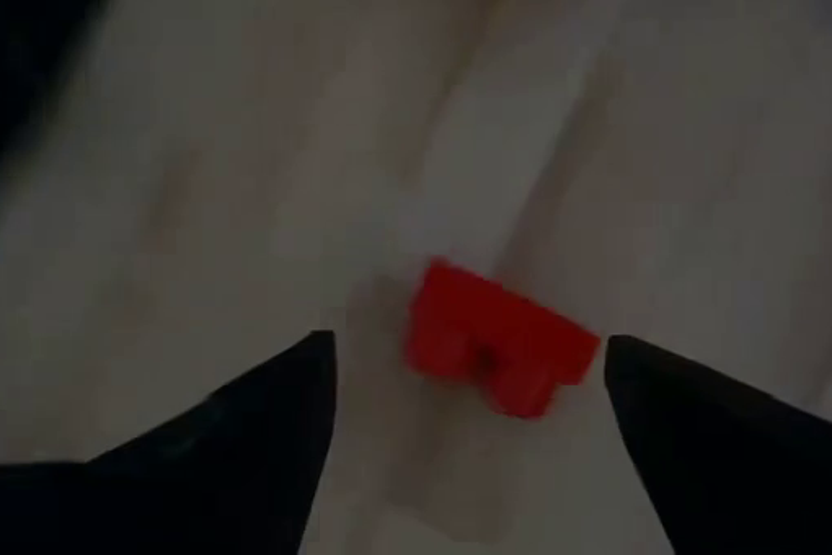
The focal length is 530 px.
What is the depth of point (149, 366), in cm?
20.4
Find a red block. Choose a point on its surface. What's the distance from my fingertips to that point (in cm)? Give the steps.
Where the fingertips would meet: pixel (476, 354), depth ≈ 10.9 cm
Red block: pixel (491, 341), depth ≈ 17.1 cm
Ahead = object depth - fingertip depth = 17.1 - 10.9 = 6.2 cm
Right of the fingertips ≈ 1.1 cm
Down from the fingertips ≈ 0.7 cm
Distance = sqrt(ahead^2 + right^2 + down^2) = sqrt(6.2^2 + 1.1^2 + 0.7^2) = 6.3 cm
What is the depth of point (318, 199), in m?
0.209
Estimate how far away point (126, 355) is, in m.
0.204
